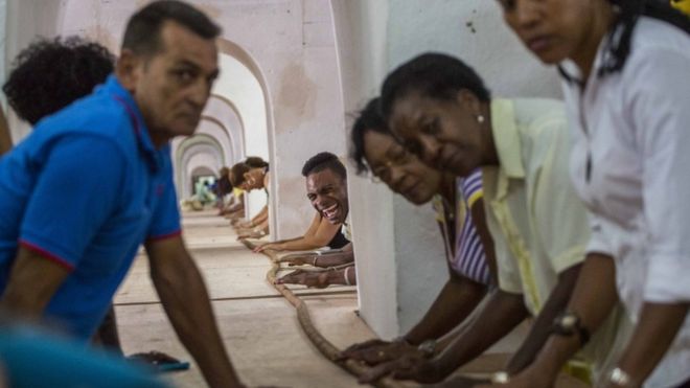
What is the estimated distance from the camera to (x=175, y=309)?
2.62 meters

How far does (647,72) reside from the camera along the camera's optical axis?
5.73ft

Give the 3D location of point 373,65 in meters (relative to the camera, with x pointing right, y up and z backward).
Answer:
(0.12, 0.53, -4.02)

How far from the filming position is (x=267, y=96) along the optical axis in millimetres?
10898

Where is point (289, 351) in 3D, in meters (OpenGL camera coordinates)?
(-0.24, -0.66, -4.08)

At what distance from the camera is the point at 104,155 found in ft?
6.66

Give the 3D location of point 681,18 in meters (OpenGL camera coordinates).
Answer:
(0.70, 0.37, -2.03)

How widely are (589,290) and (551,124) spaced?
50 cm

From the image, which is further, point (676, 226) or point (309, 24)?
point (309, 24)

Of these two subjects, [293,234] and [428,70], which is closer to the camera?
[428,70]

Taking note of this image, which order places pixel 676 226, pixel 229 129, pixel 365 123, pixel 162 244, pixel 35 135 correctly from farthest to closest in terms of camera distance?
pixel 229 129 → pixel 365 123 → pixel 162 244 → pixel 35 135 → pixel 676 226

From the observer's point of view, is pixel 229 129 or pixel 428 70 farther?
pixel 229 129

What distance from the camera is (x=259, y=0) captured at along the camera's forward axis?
1060 centimetres

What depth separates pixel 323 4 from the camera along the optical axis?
1049 centimetres

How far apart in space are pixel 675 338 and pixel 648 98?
509 millimetres

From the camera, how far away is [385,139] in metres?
3.20

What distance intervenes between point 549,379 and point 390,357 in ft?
3.67

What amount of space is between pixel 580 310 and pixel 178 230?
1087mm

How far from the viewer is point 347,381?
3.34 metres

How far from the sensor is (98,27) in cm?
1023

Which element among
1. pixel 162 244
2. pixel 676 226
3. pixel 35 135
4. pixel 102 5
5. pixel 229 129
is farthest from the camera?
pixel 229 129

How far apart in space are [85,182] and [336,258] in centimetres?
498

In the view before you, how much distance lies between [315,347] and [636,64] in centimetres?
260
